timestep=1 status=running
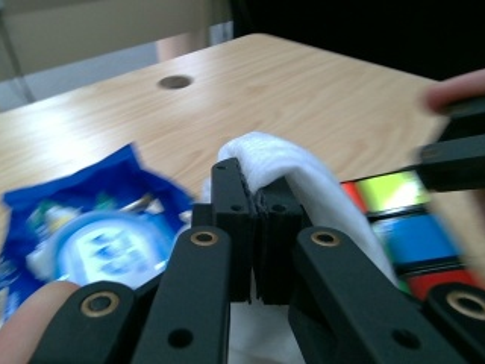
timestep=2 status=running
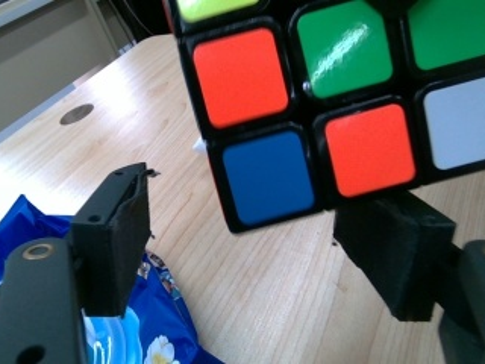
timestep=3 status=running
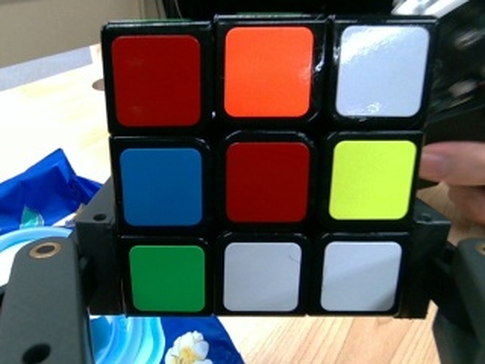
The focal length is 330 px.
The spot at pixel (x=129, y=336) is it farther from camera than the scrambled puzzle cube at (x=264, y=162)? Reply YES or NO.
YES

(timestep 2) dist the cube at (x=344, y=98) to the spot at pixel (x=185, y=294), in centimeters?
14.8 cm

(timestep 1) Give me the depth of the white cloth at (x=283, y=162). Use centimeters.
9.8 cm

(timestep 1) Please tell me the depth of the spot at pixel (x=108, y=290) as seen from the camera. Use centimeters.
5.8 cm

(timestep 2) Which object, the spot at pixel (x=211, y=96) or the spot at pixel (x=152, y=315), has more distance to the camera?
the spot at pixel (x=152, y=315)

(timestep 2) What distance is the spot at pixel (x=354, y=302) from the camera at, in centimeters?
16.2 cm

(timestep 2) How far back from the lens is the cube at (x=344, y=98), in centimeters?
7.2 cm

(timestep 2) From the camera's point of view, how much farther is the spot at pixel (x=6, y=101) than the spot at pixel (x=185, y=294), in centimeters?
115.1 cm

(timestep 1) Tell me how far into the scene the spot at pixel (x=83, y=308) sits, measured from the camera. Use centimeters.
5.4 cm

